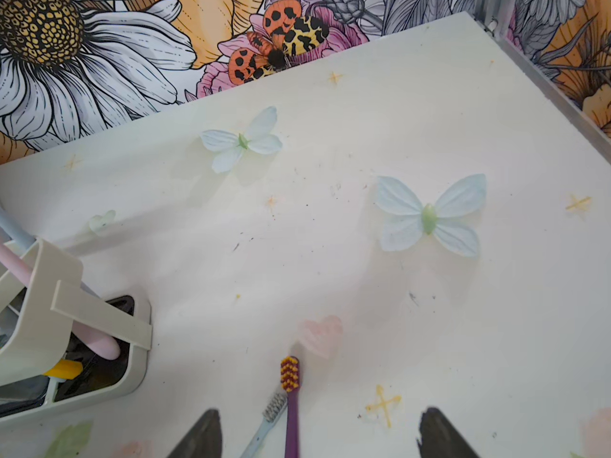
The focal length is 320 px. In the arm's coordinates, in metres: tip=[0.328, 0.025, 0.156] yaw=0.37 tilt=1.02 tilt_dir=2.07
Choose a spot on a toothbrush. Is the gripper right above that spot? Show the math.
Toothbrush: pixel (276, 408)
Spot straight below the gripper: (365, 437)
Gap right in the picture ~ -0.067 m
Gap up in the picture ~ 0.018 m
Picture right, in the arm's axes = (cos(yaw), sin(yaw)) = (cos(0.37), sin(0.37)) = (0.932, 0.362)
Picture up, in the arm's axes = (-sin(yaw), cos(yaw)) = (-0.362, 0.932)
Move = gap right * picture right + gap up * picture up = -0.067 * (0.932, 0.362) + 0.018 * (-0.362, 0.932) = (-0.069, -0.007) m
Target = tip + move = (0.328, 0.025) + (-0.069, -0.007) = (0.259, 0.018) m
Distance to move = sqrt((-0.069)**2 + (-0.007)**2) = 0.069 m
Lined up (within 0.02 m)? 0.069 >= 0.02, so no
